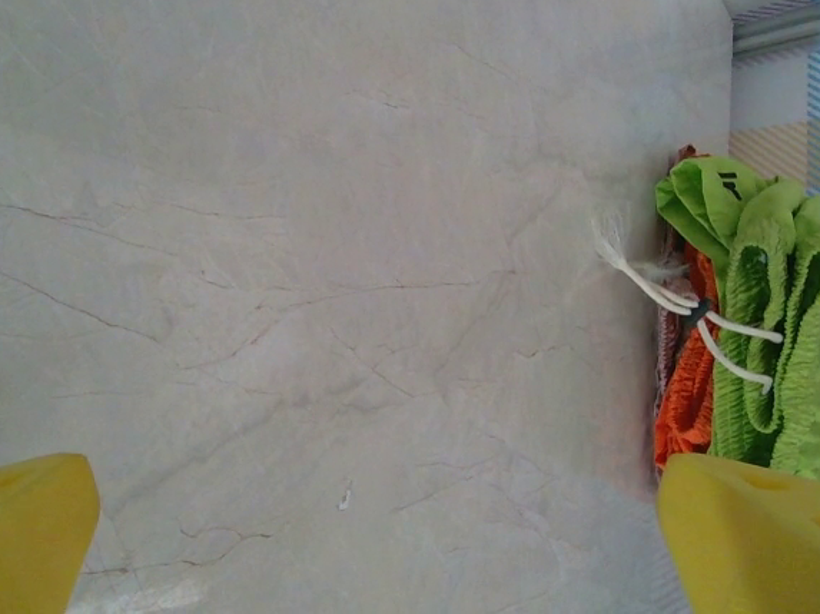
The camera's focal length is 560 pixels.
Q1. Along the approach direction, how far must the gripper still advance to reach the green shorts at (767, 314)? (in cm)
A1. 26.9 cm

Q2. The orange shorts at (686, 385) — how far ahead of the fingertips along the approach axis? (in cm)
A2. 27.7 cm

Q3. Must the end effector translate rightward to align with the green shorts at (767, 314)?
A3. yep

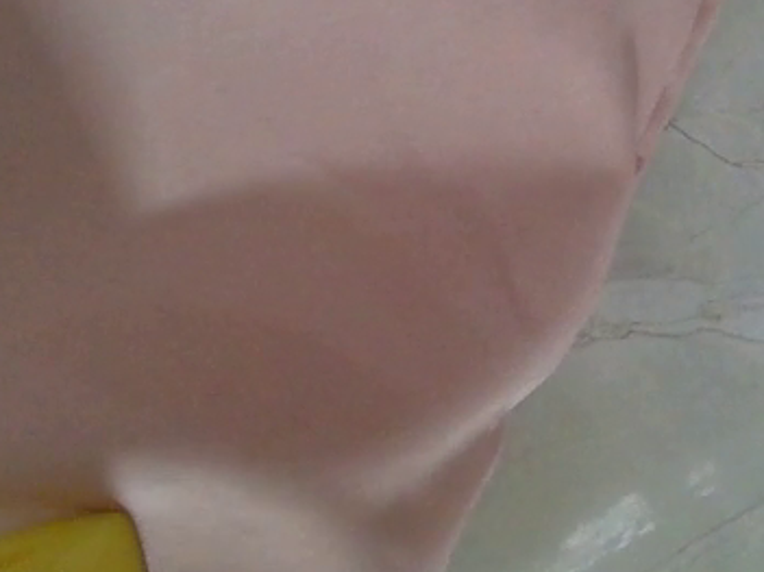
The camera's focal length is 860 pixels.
Q4. Along the approach direction, how far must the gripper still advance to reach the pink shorts at (264, 148)? (in cm)
A4. 4.8 cm

Q5. Must the end effector translate rightward to align with the pink shorts at (264, 148)?
A5. nope

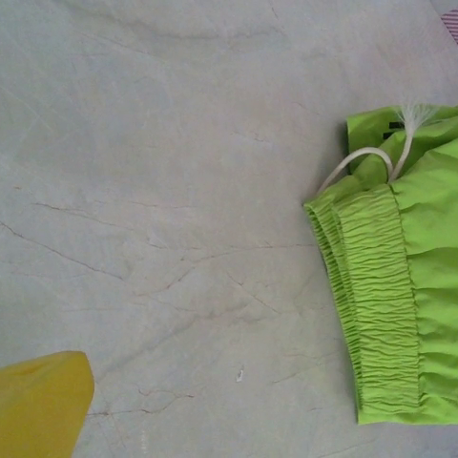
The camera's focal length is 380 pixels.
Q6. Along the approach direction, how far must the gripper still advance to reach the green waistband at (377, 296)? (in cm)
A6. 18.0 cm

Q7. Must the end effector translate rightward to align with the green waistband at (377, 296)?
A7. yep

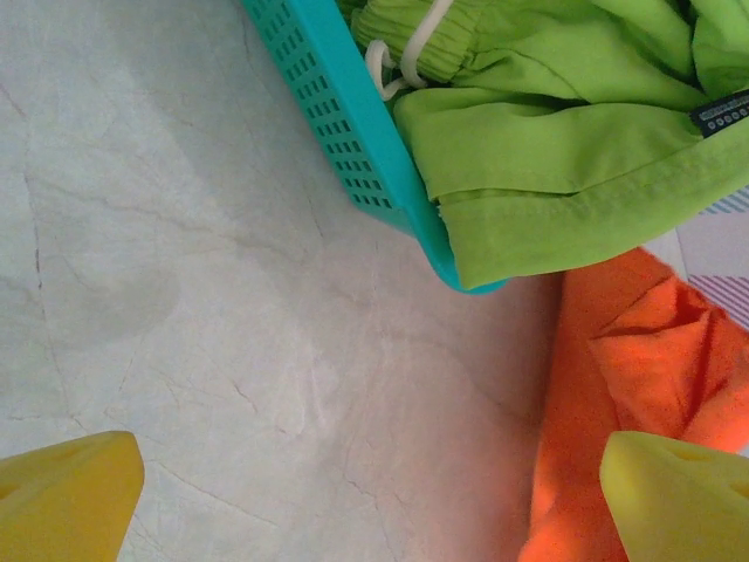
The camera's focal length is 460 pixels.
Q8. Along the approach direction, how far must the gripper still advance to reach the green shorts at (550, 130)? (in cm)
A8. 11.1 cm

Q9. Must the end effector translate rightward to align with the green shorts at (550, 130)?
A9. yep

